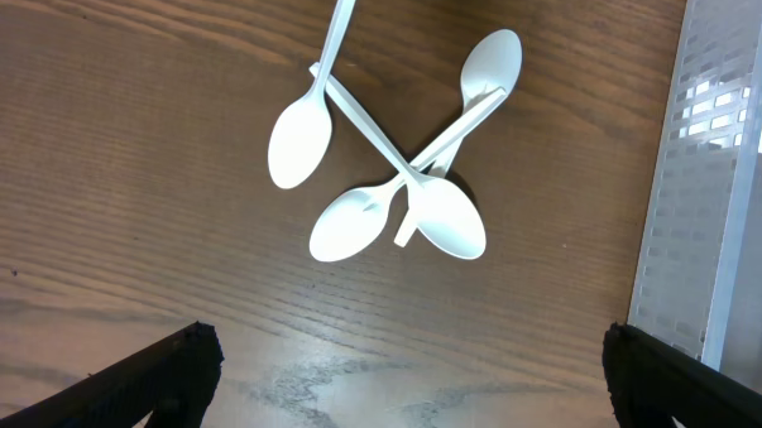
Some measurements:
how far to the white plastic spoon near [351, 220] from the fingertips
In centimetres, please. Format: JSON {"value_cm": 18.1}
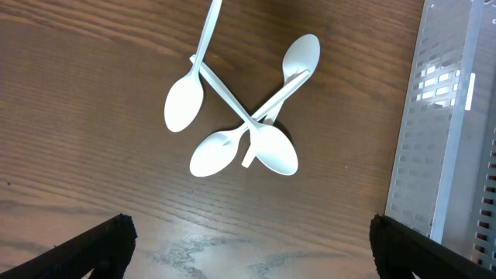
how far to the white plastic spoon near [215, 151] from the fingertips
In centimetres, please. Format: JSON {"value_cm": 18.1}
